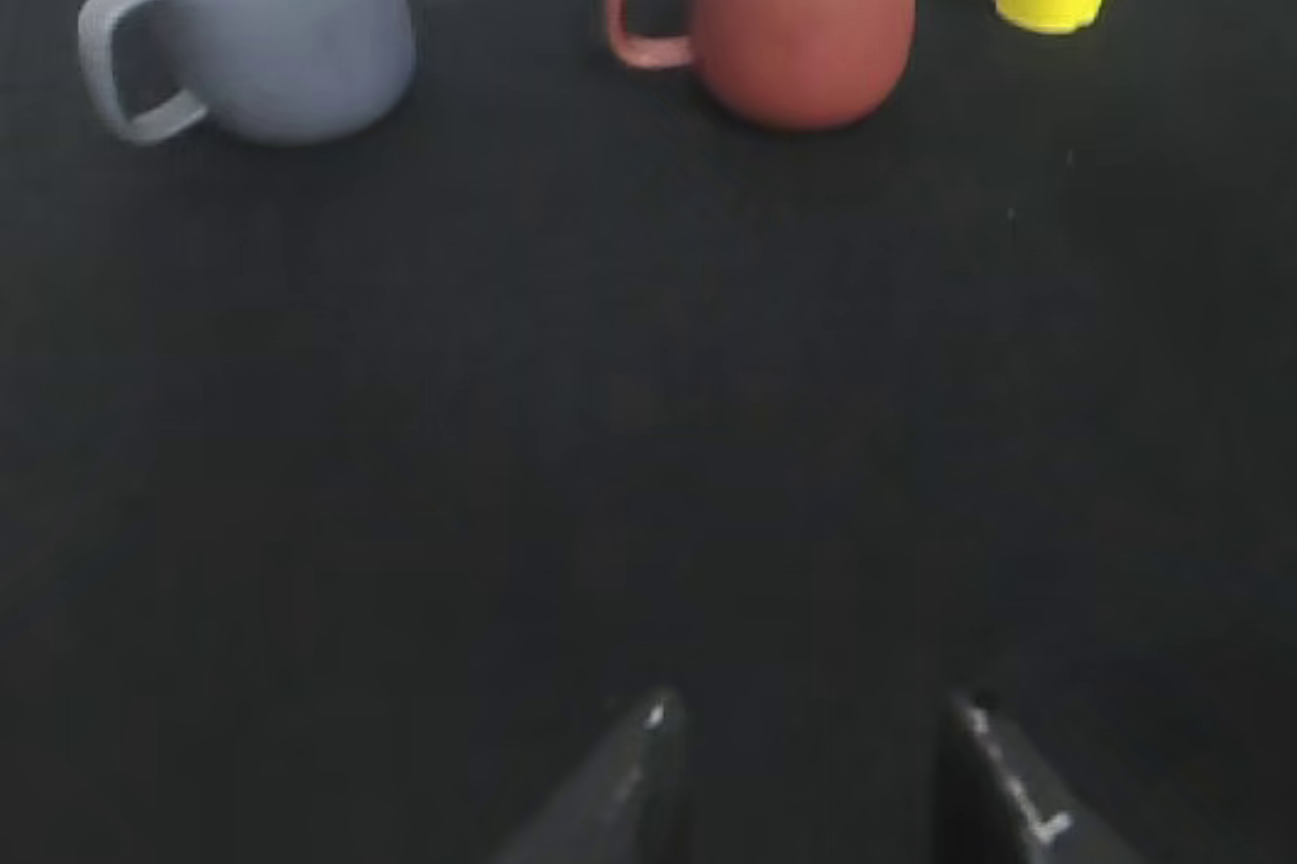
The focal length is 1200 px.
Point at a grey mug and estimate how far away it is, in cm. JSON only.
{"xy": [258, 25], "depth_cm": 41.8}
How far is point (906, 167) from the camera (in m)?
0.467
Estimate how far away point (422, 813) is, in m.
0.293
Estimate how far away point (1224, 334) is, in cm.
41.2
